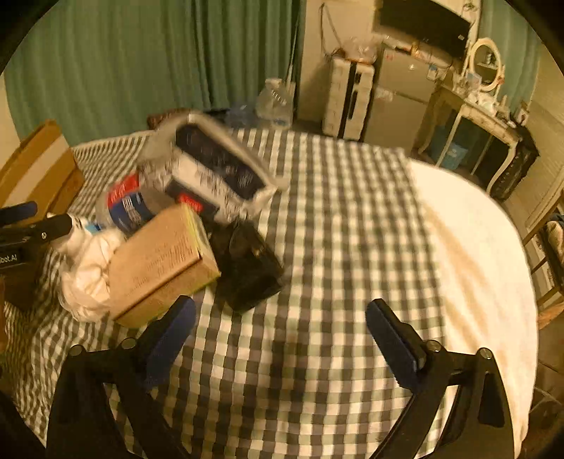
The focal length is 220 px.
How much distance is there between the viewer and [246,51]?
1.301 m

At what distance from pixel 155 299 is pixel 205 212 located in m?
0.079

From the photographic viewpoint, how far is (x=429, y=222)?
0.221 metres

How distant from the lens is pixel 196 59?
4.300ft

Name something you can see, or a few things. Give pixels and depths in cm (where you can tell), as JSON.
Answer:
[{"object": "white sheet", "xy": [476, 254]}, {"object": "brown box", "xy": [159, 261], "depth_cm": 13.9}, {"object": "black pouch", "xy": [247, 268], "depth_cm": 15.2}]

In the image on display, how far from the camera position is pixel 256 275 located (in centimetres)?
15.0

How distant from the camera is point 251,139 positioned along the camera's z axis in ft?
0.971

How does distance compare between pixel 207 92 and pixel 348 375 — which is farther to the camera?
pixel 207 92

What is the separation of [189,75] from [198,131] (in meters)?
1.950

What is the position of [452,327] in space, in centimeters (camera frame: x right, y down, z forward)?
(17.0, 8.9, 15.3)

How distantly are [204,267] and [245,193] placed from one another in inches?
3.04

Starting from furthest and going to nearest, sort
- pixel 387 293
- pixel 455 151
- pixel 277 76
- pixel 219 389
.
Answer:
pixel 277 76, pixel 455 151, pixel 387 293, pixel 219 389

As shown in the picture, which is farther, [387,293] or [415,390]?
[387,293]

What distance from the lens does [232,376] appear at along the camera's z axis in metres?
0.140

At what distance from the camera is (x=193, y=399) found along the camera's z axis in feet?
0.412

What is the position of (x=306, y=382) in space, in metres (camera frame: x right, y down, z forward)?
(0.019, 0.111, 0.138)

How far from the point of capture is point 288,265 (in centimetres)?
19.7

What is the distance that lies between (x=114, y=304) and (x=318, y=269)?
18.4 centimetres
